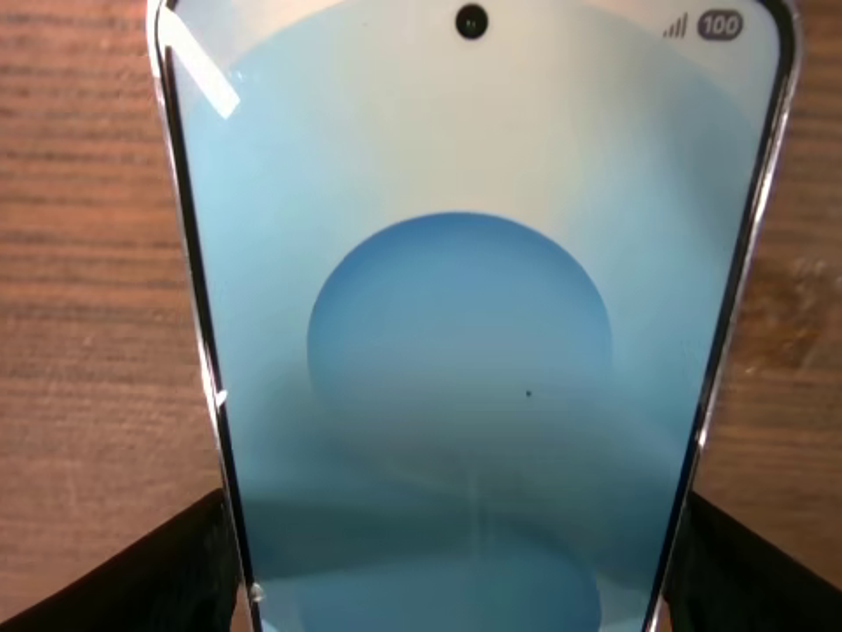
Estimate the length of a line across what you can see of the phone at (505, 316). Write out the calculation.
Real size ≈ 7.6 cm
Edges: (197, 316), (732, 316)
Size in pixels = 732 - 197 = 535 px
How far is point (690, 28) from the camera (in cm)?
6.6
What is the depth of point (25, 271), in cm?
8.6
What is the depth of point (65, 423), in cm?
9.6
